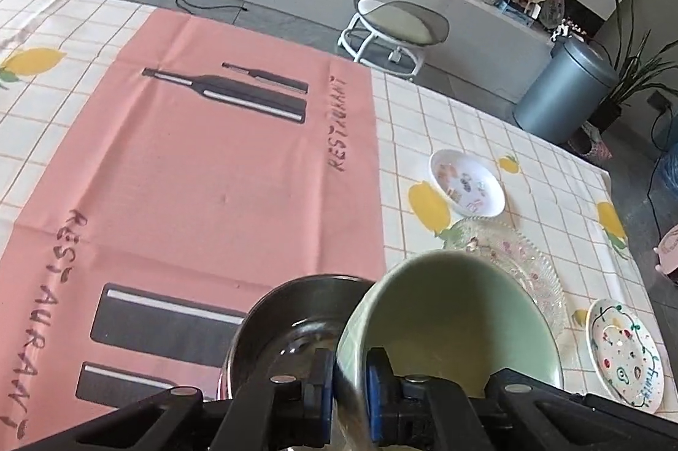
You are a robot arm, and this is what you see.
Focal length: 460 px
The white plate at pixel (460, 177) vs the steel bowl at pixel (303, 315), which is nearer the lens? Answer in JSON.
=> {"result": "steel bowl"}
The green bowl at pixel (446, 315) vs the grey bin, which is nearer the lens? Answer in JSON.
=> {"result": "green bowl"}
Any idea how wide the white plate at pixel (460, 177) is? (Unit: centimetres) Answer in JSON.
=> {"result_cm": 9}
